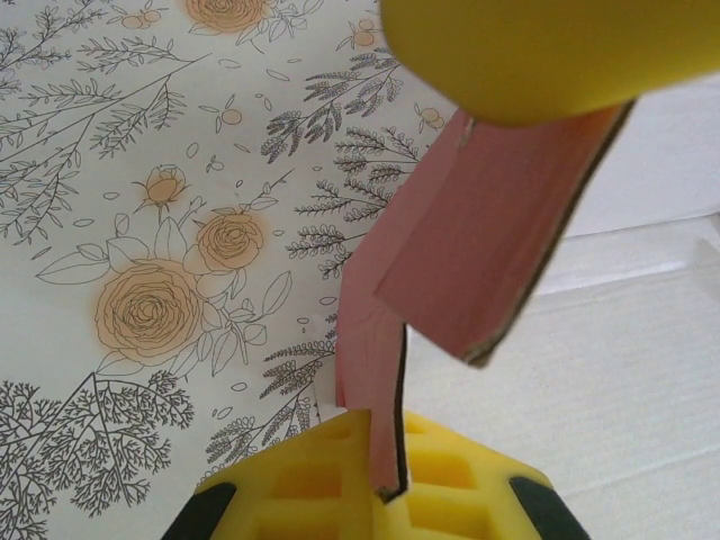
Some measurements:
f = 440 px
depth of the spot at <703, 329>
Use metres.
I'd estimate 0.202 metres.
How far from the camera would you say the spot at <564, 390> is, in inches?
The camera is 7.1 inches from the spot at <564, 390>.
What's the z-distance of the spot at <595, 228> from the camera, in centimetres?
21.3 centimetres from the camera.
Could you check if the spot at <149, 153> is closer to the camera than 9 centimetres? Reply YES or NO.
NO
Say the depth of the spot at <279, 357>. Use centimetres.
The camera is 16.9 centimetres from the spot at <279, 357>.
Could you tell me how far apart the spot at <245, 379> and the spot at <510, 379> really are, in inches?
Estimated: 4.2 inches.
